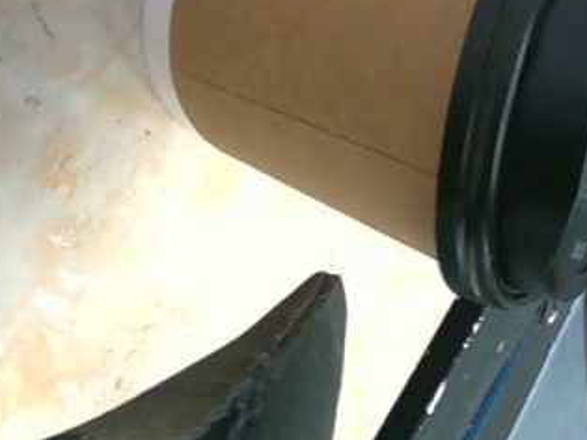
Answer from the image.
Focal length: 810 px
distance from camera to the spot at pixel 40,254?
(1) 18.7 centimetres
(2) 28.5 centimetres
1
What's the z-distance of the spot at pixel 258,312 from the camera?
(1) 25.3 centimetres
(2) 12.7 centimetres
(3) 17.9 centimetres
1
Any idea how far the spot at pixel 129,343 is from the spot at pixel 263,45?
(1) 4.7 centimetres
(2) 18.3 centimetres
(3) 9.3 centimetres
3
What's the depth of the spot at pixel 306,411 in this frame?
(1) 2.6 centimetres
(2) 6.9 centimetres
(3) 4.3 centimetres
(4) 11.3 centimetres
4
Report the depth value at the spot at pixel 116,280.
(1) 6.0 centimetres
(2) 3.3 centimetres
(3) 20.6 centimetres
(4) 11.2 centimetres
3
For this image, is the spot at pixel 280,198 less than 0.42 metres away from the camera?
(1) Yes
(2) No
1
